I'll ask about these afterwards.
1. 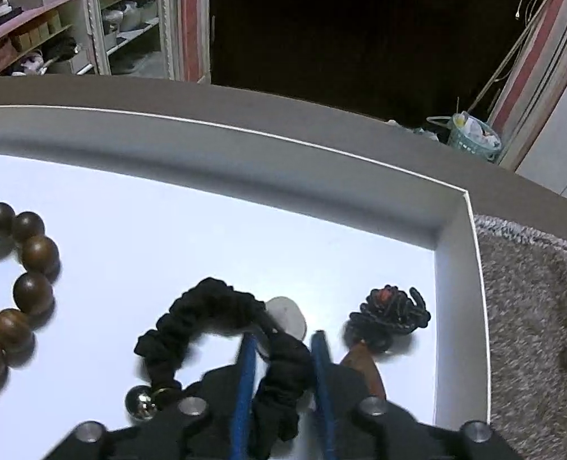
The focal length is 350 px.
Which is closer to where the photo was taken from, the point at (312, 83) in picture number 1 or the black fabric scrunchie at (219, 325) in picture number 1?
Weighing the point at (312, 83) in picture number 1 against the black fabric scrunchie at (219, 325) in picture number 1 for camera distance, the nearer is the black fabric scrunchie at (219, 325) in picture number 1.
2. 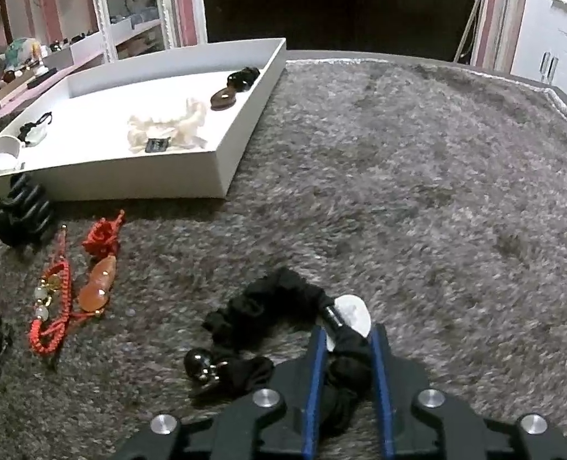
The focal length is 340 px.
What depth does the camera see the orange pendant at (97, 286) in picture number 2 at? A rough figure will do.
The distance from the camera to the orange pendant at (97, 286) in picture number 2 is 6 inches.
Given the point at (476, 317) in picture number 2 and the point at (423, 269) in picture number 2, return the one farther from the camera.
Of the pair the point at (476, 317) in picture number 2 and the point at (423, 269) in picture number 2, the one farther out is the point at (423, 269) in picture number 2.
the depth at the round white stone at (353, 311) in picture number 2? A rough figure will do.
The round white stone at (353, 311) in picture number 2 has a depth from the camera of 5 inches.
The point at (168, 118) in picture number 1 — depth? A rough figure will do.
The z-distance from the camera to the point at (168, 118) in picture number 1 is 7 inches.
